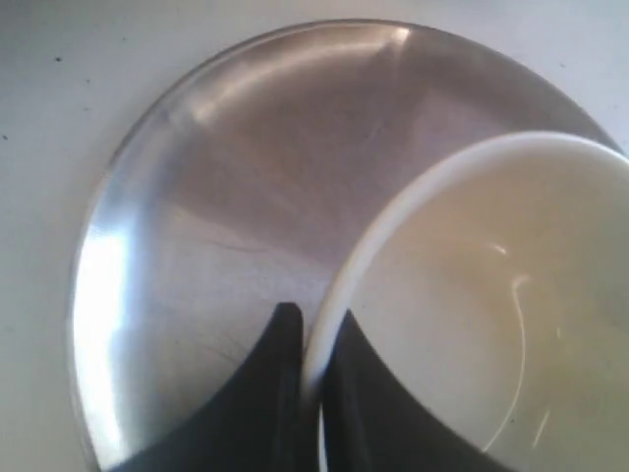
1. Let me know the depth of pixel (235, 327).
17.4 centimeters.
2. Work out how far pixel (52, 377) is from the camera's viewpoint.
16.2 centimeters.
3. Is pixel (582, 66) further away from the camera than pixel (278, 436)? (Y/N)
Y.
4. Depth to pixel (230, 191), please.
19.1 centimeters.
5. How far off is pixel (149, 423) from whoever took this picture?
15.8 centimeters.
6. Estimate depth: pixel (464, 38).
23.5 centimeters.
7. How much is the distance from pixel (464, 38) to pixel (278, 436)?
21.8 centimeters.
